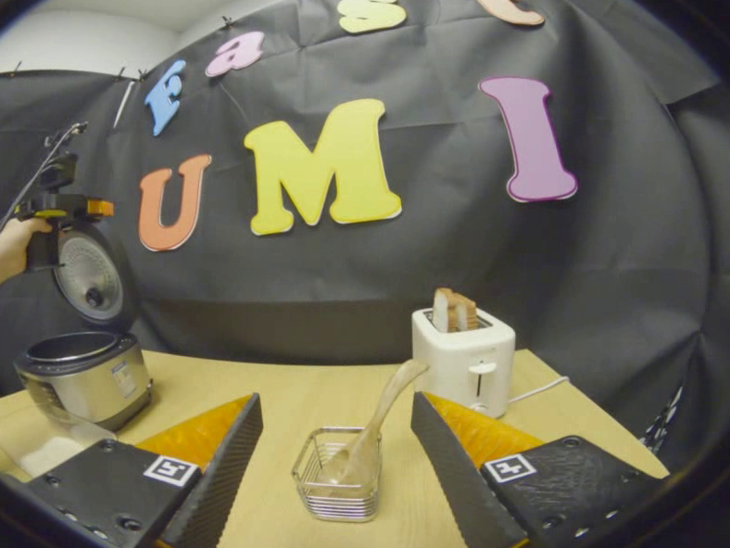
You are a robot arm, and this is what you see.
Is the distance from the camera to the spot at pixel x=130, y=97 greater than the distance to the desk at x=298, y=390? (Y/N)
Y.

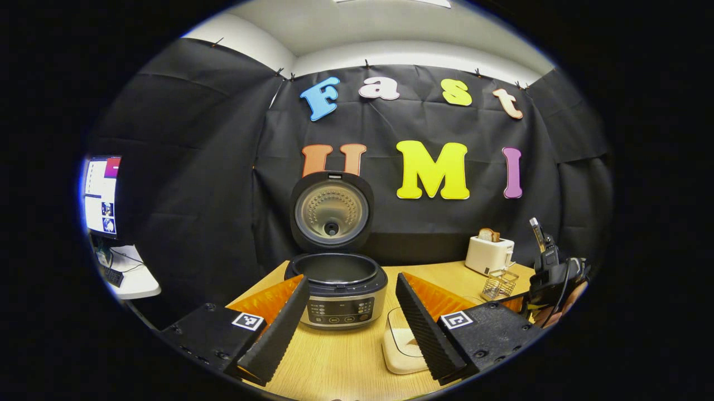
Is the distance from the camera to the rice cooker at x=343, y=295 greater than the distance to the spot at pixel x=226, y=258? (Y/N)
N.

